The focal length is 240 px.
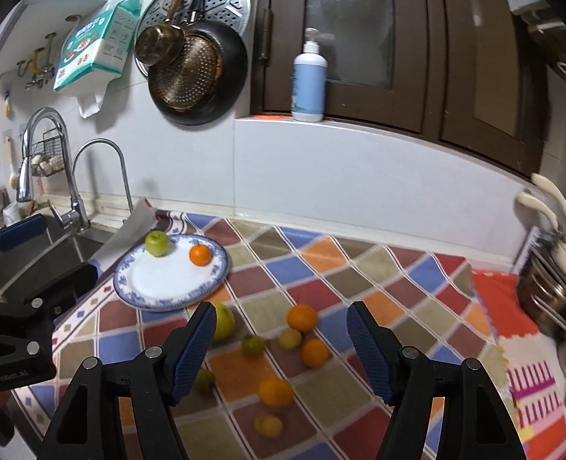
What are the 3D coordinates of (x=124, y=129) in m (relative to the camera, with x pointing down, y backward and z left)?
(-0.259, -0.463, 0.400)

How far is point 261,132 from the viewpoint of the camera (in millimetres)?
416

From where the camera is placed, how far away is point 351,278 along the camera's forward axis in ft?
1.35

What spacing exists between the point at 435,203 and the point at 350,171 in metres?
0.19

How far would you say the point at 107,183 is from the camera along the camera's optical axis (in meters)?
0.55

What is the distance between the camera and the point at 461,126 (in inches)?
14.40

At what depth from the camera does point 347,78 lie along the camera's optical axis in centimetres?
40.0

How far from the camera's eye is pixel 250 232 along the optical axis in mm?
482

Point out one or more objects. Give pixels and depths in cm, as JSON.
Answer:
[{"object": "green apple", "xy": [157, 244], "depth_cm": 40.3}, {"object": "pump bottle", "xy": [309, 87], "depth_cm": 36.4}, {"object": "large yellow-green apple", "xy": [225, 321], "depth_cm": 26.7}, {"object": "orange", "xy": [200, 255], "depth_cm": 40.0}]

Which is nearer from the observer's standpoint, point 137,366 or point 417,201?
point 137,366

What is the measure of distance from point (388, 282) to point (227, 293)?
28.5cm

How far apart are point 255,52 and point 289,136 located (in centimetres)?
20.7

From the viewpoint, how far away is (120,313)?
289 mm

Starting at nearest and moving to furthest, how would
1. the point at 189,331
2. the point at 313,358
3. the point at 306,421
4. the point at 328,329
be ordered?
the point at 189,331, the point at 306,421, the point at 313,358, the point at 328,329

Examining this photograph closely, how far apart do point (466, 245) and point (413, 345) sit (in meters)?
0.30

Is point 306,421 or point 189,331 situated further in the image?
point 306,421

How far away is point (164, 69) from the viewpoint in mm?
337

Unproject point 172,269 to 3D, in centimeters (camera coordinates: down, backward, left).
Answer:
(7.0, -39.7, 20.1)
